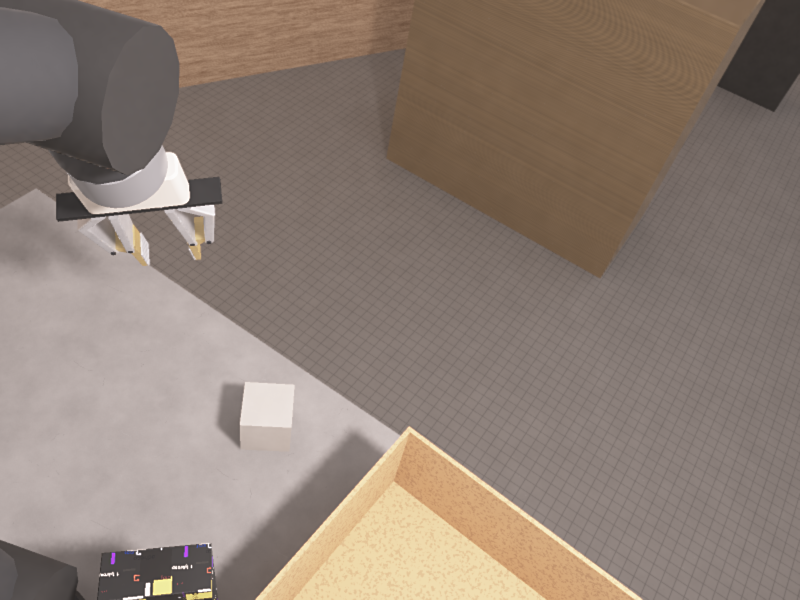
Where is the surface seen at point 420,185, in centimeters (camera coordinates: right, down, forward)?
(7.3, -41.0, 257.4)

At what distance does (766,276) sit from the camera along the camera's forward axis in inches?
100.46

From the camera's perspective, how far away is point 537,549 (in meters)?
0.734

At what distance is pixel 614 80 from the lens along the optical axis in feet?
6.460

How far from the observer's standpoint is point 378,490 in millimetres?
796

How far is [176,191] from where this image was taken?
569mm

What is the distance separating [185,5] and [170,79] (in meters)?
2.288

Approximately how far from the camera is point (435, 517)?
82.3 centimetres

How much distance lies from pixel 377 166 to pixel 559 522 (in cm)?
139.4

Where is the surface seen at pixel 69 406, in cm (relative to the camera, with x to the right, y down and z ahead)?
(-38.8, 12.5, 84.4)

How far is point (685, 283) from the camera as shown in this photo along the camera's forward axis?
2463 mm

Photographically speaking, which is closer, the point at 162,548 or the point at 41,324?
the point at 162,548

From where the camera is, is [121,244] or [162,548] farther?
[121,244]

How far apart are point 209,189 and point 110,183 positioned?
107 millimetres

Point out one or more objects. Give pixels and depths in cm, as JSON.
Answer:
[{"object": "cube", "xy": [266, 417], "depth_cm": 81.1}]

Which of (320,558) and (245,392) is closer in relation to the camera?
(320,558)

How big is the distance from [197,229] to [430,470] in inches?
13.82

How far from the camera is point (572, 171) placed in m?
2.219
